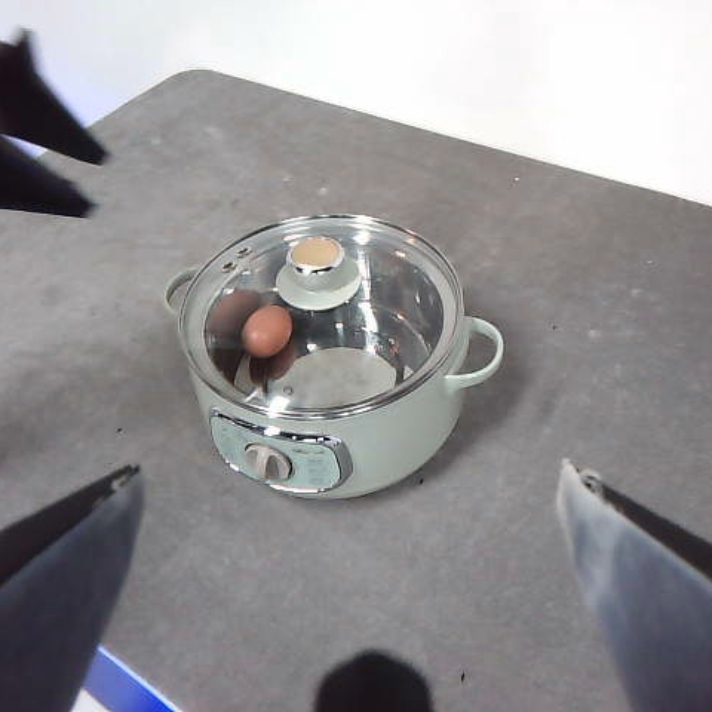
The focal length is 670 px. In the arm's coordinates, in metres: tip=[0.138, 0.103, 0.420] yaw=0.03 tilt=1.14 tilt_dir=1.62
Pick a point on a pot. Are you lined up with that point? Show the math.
Pot: pixel (325, 423)
Going straight down, the gripper lands: below the picture
Error right in the picture ≈ -0.035 m
Error up in the picture ≈ 0.228 m
Picture right, in the arm's axes = (cos(yaw), sin(yaw)) = (cos(0.03), sin(0.03)) = (1.000, 0.030)
Picture up, in the arm's axes = (-sin(yaw), cos(yaw)) = (-0.030, 1.000)
Move = error right * picture right + error up * picture up = -0.035 * (1.000, 0.030) + 0.228 * (-0.030, 1.000) = (-0.042, 0.227) m
New position = tip + move = (0.138, 0.103) + (-0.042, 0.227) = (0.096, 0.330) m
Length of the move = sqrt((-0.042)^2 + 0.227^2) = 0.231 m
Lined up (within 0.02 m)? 0.231 >= 0.02, so no
